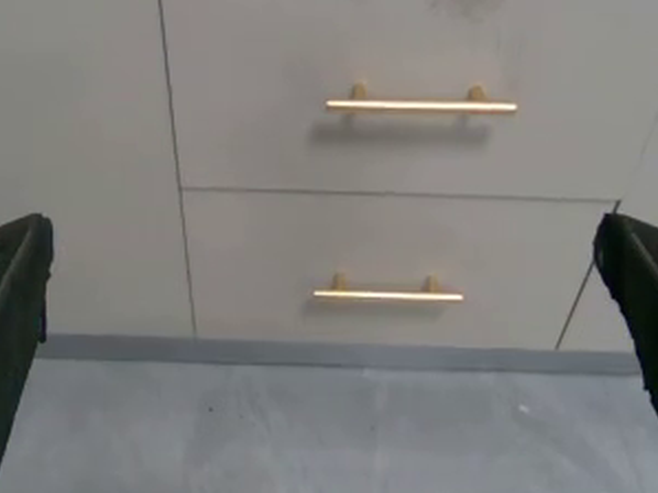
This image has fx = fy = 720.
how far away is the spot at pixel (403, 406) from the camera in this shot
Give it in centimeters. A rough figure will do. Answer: Estimated at 85 cm.
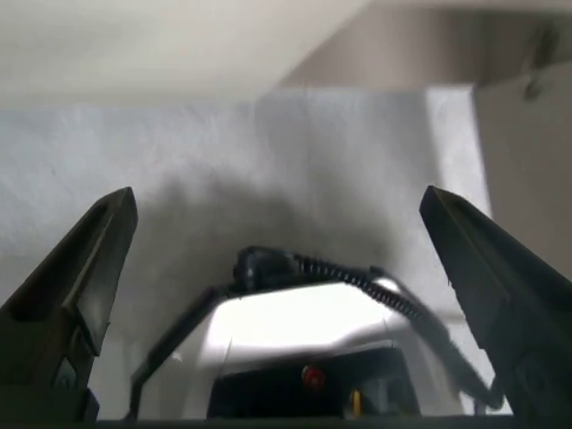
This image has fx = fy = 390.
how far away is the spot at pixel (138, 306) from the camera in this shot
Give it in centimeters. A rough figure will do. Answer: Estimated at 66 cm.
